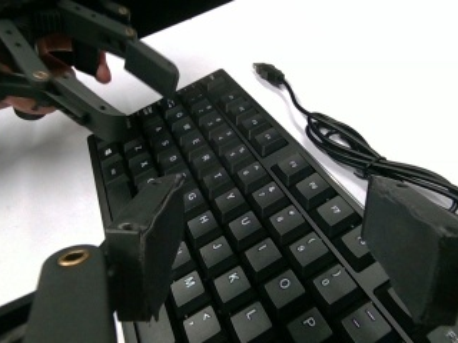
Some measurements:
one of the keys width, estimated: 1.6cm
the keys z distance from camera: 17.1cm
